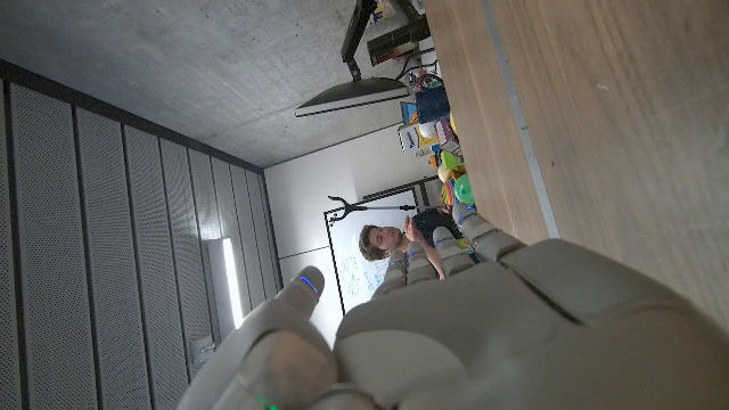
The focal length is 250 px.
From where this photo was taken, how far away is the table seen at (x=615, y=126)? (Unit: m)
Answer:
0.145
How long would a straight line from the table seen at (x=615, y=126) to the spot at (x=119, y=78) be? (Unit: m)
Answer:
1.799
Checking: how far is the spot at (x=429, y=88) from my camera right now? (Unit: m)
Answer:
0.708
